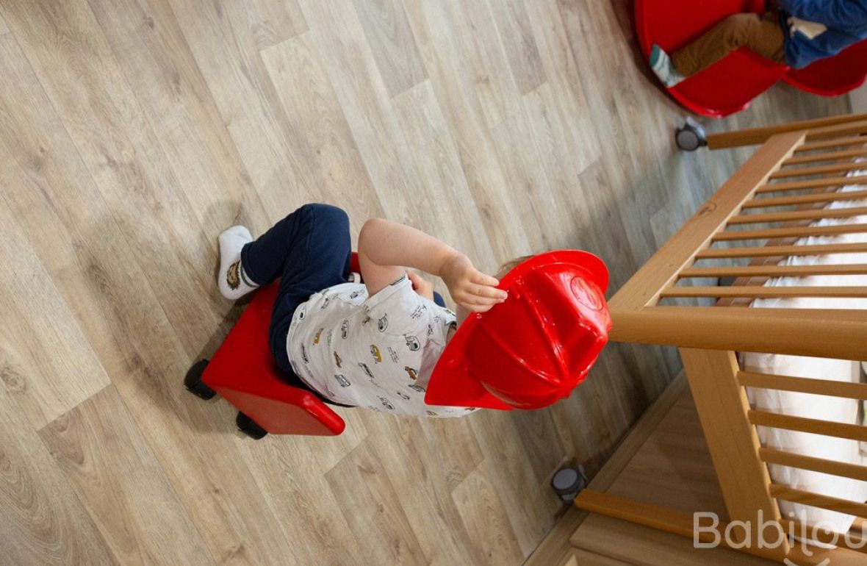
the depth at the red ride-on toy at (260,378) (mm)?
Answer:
1771
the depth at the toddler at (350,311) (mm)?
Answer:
1701
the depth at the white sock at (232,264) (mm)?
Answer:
1867
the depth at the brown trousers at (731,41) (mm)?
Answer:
2676
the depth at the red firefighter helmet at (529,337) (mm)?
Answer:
1420
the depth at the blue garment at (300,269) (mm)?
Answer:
1788
